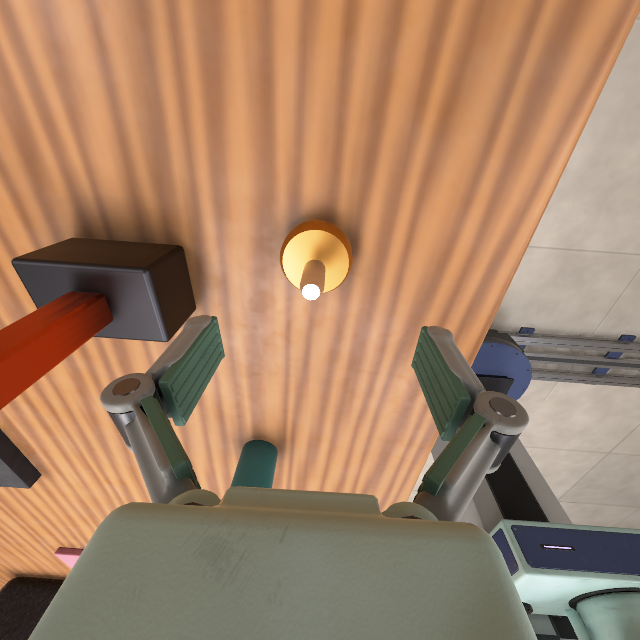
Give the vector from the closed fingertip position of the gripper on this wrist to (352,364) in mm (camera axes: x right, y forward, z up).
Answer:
(45, 233, -50)

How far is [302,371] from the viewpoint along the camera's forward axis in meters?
0.379

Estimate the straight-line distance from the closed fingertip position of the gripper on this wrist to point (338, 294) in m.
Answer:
0.183

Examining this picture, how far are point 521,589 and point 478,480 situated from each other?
749 mm

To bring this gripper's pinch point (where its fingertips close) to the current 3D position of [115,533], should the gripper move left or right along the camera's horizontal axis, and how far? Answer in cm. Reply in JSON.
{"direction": "left", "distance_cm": 3.3}

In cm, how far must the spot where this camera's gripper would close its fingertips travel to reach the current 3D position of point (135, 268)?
19.1

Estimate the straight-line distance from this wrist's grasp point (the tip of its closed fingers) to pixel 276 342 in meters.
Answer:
0.226

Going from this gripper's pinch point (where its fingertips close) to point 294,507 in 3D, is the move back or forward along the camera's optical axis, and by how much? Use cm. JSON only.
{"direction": "back", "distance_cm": 8.2}

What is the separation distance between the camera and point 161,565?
0.042m

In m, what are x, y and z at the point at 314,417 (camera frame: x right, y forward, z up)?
(-0.009, 0.431, -0.153)

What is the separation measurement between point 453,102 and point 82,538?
3.907 ft

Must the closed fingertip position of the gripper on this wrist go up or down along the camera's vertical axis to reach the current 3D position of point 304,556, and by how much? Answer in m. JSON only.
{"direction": "down", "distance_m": 0.028}

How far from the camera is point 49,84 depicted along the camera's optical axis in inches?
8.77

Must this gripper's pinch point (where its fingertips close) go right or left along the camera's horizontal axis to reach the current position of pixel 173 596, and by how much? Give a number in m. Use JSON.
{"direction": "left", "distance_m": 0.020}

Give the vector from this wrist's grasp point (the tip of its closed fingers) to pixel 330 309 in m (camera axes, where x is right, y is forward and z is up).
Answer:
(0.013, 0.188, 0.023)

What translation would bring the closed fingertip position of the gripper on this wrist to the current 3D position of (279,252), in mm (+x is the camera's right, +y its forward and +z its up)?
(-42, 154, 82)

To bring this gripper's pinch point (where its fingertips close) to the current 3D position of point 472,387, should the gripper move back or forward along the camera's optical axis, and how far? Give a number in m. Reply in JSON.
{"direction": "back", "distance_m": 0.040}

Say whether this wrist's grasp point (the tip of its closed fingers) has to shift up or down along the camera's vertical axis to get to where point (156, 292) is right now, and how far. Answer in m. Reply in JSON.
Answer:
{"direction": "up", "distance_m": 0.035}

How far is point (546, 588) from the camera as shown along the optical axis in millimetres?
525

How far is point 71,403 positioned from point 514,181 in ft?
2.151
